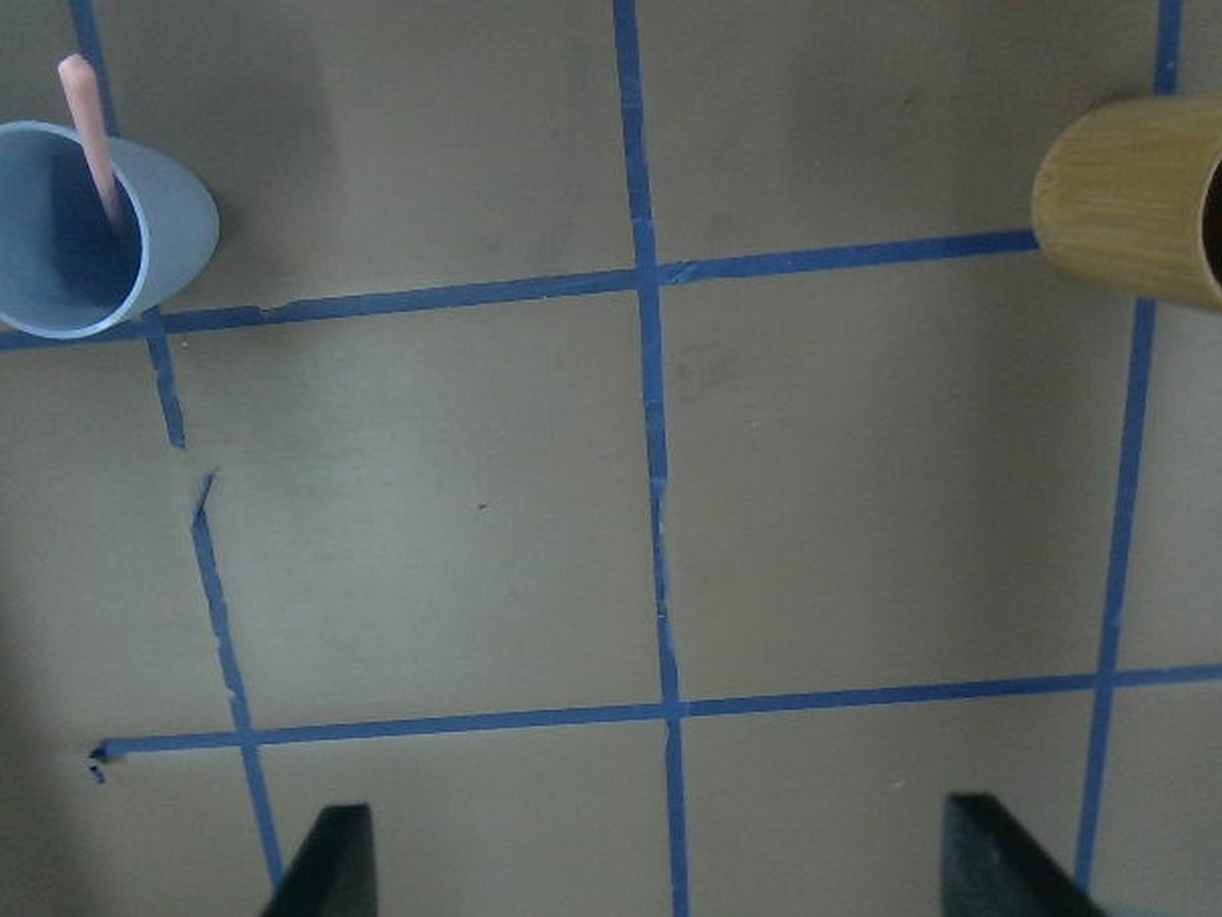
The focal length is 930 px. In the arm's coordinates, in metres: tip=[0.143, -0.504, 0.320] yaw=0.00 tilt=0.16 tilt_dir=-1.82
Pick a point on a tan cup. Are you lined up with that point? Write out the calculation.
Tan cup: pixel (1126, 216)
Spot straight below the gripper: (630, 430)
Gap right in the picture ≈ 0.189 m
Gap up in the picture ≈ 0.098 m
Picture right, in the arm's axes = (cos(yaw), sin(yaw)) = (cos(0.00), sin(0.00)) = (1.000, 0.000)
Picture up, in the arm's axes = (-sin(yaw), cos(yaw)) = (0.000, 1.000)
Move = gap right × picture right + gap up × picture up = 0.189 × (1.000, 0.000) + 0.098 × (0.000, 1.000) = (0.189, 0.098) m
Target = tip + move = (0.143, -0.504) + (0.189, 0.098) = (0.332, -0.406) m
Distance to move = √(0.189² + 0.098²) = 0.213 m
Lined up (within 0.02 m)? 0.213 ≥ 0.02, so no
